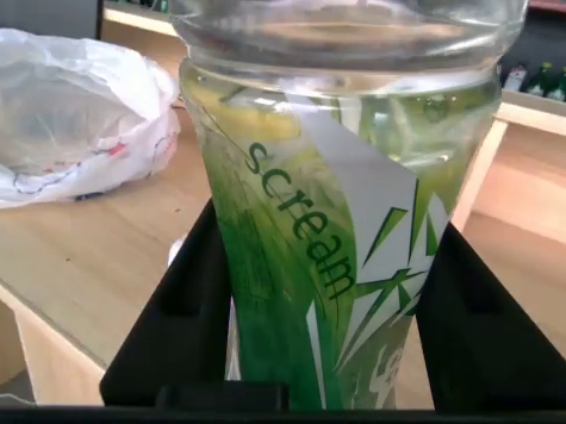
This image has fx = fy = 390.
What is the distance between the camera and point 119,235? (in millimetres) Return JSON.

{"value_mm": 411}

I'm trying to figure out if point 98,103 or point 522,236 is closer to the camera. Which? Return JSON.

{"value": "point 522,236"}

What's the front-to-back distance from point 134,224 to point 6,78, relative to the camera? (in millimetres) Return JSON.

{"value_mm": 94}

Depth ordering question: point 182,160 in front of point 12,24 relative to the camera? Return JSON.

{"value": true}

